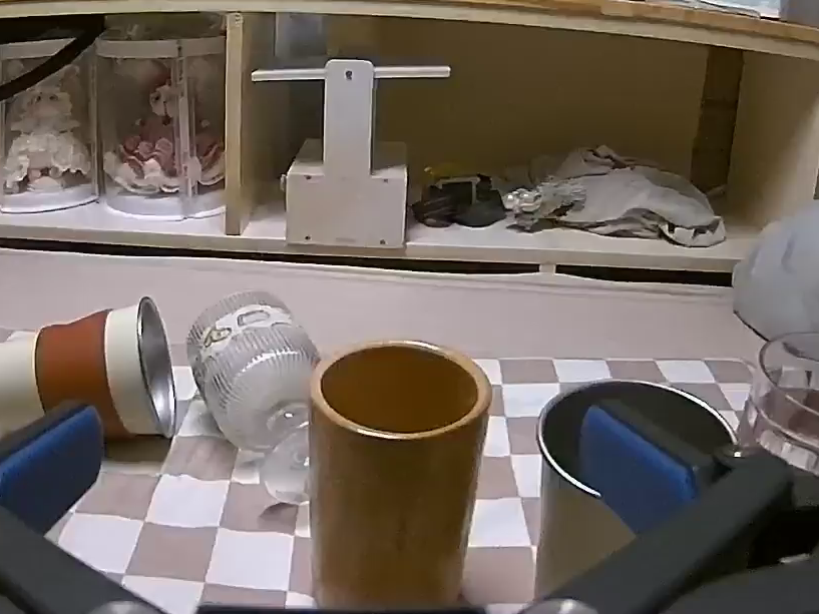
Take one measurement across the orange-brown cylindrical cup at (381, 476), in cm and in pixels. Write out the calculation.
Actual span ≈ 6.3 cm
Endpoints: (312, 476), (476, 476)
Apparent span = 476 - 312 = 164 px
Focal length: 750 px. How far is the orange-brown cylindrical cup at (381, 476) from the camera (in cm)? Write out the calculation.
Distance from the camera = focal length · actual span / apparent span = 750 · 6.3 / 164 = 28.8 cm
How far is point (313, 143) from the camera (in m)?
0.885
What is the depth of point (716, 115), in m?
1.006
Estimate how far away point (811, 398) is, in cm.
28.4
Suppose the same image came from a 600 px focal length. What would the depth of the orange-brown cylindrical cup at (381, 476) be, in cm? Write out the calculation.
Distance from the camera = focal length · actual span / apparent span = 600 · 6.3 / 164 = 23.0 cm
